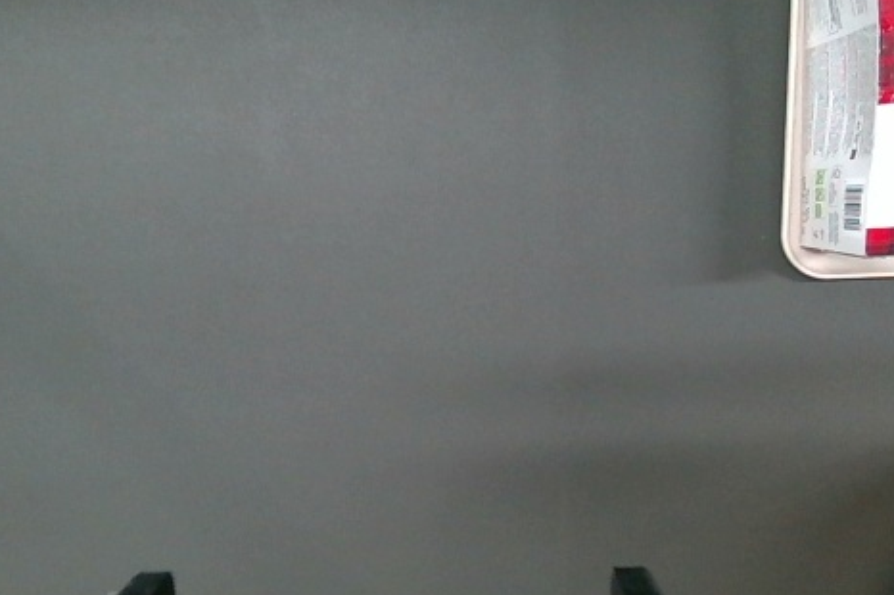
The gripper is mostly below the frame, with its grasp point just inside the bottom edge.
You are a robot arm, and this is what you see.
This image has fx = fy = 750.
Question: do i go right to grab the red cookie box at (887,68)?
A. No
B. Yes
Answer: B

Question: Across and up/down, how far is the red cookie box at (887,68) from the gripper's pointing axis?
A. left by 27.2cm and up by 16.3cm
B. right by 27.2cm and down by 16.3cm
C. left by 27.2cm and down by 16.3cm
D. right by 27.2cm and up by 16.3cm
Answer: D

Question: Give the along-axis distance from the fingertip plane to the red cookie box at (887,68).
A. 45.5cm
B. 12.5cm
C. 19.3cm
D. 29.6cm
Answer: D

